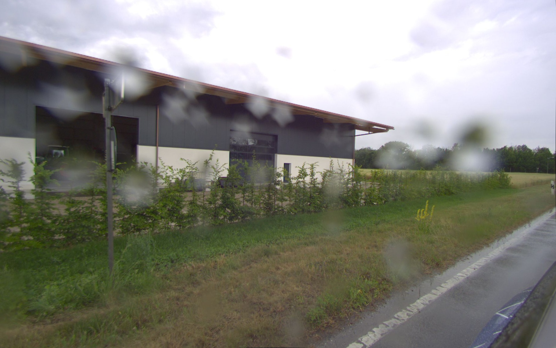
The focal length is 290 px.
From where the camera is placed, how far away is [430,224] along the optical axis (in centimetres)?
831

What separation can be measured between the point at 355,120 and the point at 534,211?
905 inches

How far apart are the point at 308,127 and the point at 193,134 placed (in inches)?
566

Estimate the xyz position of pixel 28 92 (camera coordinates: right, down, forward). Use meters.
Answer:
(-15.00, -4.61, 17.57)

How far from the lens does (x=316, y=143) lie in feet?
114

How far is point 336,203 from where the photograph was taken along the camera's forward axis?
37.7 ft

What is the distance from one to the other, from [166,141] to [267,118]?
10792 millimetres

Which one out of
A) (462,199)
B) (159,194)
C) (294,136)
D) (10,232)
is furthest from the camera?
(294,136)

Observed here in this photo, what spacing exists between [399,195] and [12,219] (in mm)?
14624

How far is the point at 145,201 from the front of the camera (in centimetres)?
649

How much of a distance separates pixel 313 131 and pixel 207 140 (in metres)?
14.0

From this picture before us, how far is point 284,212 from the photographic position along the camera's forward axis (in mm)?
9440

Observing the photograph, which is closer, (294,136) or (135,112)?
(135,112)

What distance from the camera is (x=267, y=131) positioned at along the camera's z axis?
1174 inches

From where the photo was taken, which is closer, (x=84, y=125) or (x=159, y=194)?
(x=159, y=194)

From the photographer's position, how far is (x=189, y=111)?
24247 mm

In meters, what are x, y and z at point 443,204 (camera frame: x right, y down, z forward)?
(8.81, 1.67, 14.99)

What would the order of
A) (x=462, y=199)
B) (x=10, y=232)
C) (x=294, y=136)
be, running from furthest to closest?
(x=294, y=136)
(x=462, y=199)
(x=10, y=232)

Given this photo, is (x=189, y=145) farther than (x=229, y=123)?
No

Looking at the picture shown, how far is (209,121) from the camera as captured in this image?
25.5 metres

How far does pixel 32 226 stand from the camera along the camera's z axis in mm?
5321

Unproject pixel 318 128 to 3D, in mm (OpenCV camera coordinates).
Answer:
(5391, -5014, 35078)

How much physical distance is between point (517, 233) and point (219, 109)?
22976mm
